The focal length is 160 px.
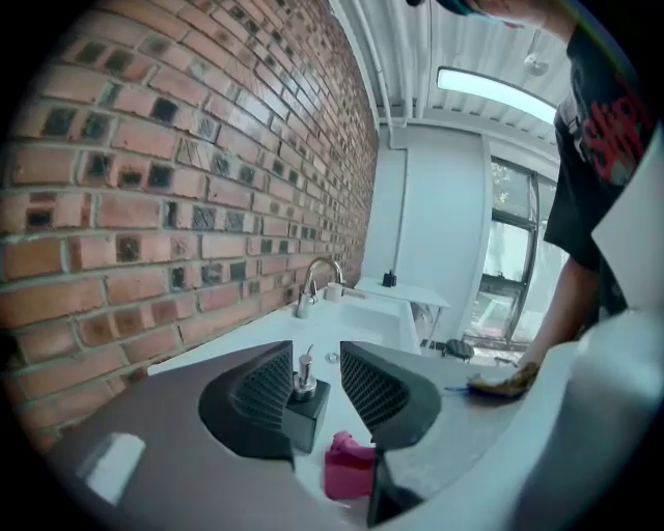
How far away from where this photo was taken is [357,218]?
51.65 inches

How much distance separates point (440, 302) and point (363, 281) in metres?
0.737

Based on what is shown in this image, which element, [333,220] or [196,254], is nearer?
[196,254]

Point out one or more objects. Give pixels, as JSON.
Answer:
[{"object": "dispenser", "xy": [300, 402]}]

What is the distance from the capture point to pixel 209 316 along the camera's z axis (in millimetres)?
298

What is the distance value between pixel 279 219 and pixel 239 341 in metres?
0.375

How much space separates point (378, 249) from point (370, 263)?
195 mm

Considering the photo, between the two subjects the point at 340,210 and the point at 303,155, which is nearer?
the point at 303,155

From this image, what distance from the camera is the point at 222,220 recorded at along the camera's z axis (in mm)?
300

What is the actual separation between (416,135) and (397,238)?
1.295 metres

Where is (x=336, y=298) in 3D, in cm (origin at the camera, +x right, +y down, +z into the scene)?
(1.5, 19.7, 84.2)

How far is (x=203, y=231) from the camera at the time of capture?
26.5cm

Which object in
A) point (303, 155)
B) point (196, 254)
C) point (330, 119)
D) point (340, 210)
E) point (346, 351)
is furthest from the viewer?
point (340, 210)

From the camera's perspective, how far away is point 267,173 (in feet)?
1.248

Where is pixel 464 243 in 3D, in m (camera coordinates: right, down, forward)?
(1.415, -0.209, 1.403)

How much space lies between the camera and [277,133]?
1.193 feet

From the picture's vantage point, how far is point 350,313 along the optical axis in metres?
0.759

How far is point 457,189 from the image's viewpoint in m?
1.360
